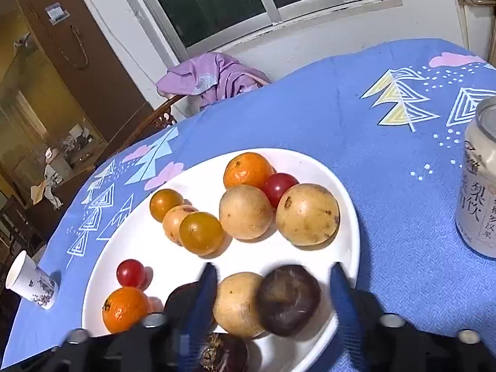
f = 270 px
Operator: Let me know whether the tan round fruit at pixel <308, 211> exceeds 2 centimetres in width. Write 1 for yes and 0 for no.
Robot: 1
Operator: Estimate the camera's range to the tan round fruit at pixel <308, 211>.
Robot: 17.6 centimetres
Operator: How far is the tan round fruit at pixel <308, 211> located from the wrinkled dark fruit at pixel <289, 294>?
Robot: 6.2 centimetres
